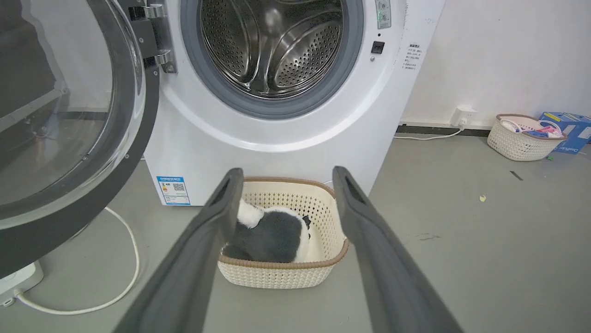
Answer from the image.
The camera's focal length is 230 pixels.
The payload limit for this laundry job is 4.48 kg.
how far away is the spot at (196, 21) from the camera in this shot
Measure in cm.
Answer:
40
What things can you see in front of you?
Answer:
I can see a washing machine with its door open, two woven-look baskets with items in them, a blue box, white cords and a wall outlet.
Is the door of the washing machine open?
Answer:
Yes, it's open.
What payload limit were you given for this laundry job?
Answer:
4.48 kg
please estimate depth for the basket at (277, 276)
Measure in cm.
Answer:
46
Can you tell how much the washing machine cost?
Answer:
No, I can't tell its price from the photo.
